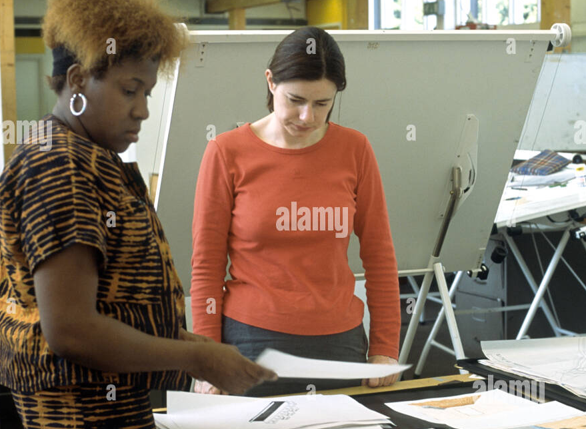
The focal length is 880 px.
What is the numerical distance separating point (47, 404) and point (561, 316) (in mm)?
4030

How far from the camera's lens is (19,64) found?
52.0ft

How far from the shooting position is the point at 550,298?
4521mm

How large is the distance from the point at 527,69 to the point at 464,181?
36cm

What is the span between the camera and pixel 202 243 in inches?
68.3

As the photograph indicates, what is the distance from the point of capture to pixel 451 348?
192 inches

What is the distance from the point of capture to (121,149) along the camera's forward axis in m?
1.05

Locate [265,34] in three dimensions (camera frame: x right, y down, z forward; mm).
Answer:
(-70, -463, 2301)

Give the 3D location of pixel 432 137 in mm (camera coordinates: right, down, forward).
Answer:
(396, -218, 2505)

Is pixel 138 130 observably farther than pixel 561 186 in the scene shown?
No

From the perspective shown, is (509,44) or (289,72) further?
(509,44)

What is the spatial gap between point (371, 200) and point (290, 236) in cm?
21

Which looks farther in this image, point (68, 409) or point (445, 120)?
point (445, 120)

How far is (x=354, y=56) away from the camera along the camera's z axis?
93.2 inches

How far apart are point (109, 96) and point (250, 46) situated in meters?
1.34

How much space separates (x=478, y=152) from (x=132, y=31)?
1700 mm

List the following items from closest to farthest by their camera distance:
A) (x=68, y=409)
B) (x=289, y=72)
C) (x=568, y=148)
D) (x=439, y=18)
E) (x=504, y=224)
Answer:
(x=68, y=409)
(x=289, y=72)
(x=504, y=224)
(x=568, y=148)
(x=439, y=18)

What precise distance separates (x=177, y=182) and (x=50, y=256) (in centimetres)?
148

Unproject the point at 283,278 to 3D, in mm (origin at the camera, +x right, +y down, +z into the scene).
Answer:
(-19, 126, 1718)

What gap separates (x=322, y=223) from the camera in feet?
5.66

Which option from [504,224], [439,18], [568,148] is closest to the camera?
[504,224]

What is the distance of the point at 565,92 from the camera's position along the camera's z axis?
730 cm

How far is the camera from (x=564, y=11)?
7.84 metres
